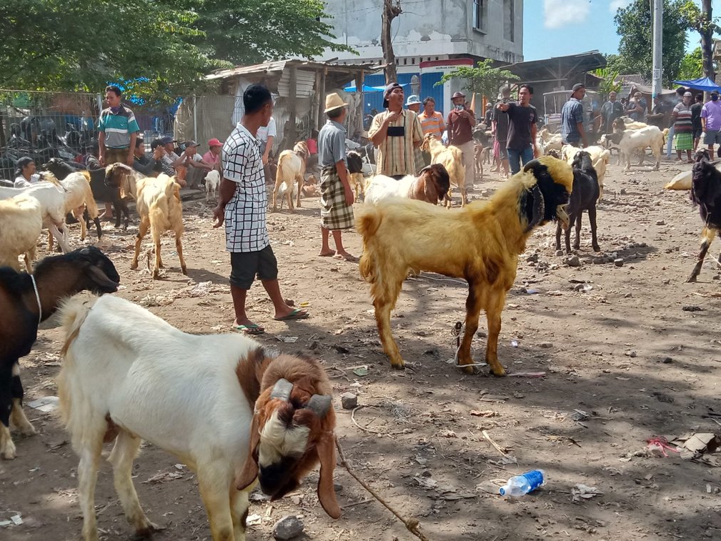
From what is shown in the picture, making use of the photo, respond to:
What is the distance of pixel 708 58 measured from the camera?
32.1m

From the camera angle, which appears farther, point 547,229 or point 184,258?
point 547,229

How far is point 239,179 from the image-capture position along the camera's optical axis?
6.07 metres

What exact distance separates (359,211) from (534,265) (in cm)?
406

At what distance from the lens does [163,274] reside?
8.75 meters

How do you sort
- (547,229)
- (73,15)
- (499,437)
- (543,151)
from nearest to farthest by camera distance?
(499,437), (547,229), (73,15), (543,151)

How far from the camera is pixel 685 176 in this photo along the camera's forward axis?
9630 mm

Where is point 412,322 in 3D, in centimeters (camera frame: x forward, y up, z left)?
(695, -49, -48)

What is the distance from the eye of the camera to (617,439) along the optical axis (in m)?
4.43

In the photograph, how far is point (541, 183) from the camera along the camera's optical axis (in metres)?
5.46

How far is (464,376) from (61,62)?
481 inches

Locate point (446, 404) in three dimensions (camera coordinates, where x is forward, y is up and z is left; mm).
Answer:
(4950, -894, -567)

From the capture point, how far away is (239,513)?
2.89 metres

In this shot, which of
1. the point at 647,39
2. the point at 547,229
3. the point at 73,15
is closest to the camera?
the point at 547,229

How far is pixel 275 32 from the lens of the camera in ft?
85.2

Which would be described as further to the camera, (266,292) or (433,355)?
(266,292)

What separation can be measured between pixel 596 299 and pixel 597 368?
2.21m

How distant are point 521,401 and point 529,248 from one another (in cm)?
570

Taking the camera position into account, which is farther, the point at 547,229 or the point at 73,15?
the point at 73,15

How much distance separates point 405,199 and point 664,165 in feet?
60.3

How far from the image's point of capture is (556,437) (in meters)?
4.45

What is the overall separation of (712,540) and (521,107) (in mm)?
8923

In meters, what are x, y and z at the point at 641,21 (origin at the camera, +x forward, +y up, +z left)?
(43.41, 14.30, -16.10)
